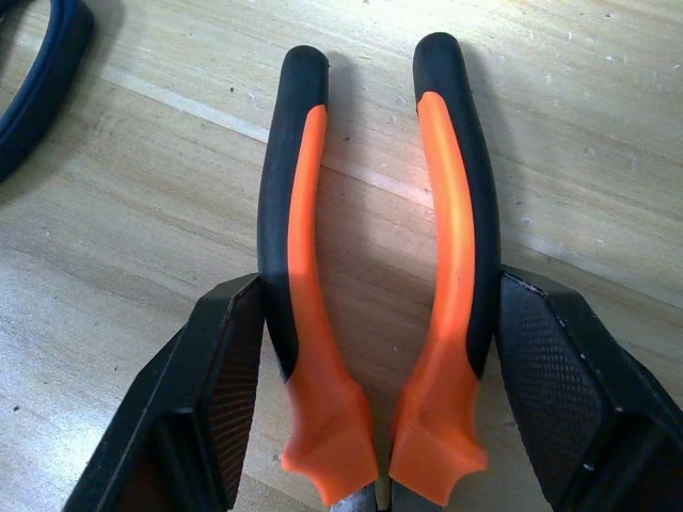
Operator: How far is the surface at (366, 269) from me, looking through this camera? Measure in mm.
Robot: Looks like 108 millimetres.
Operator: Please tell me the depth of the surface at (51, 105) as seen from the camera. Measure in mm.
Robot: Somewhere near 116 millimetres.
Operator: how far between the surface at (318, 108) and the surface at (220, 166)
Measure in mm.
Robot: Straight line: 34 millimetres.
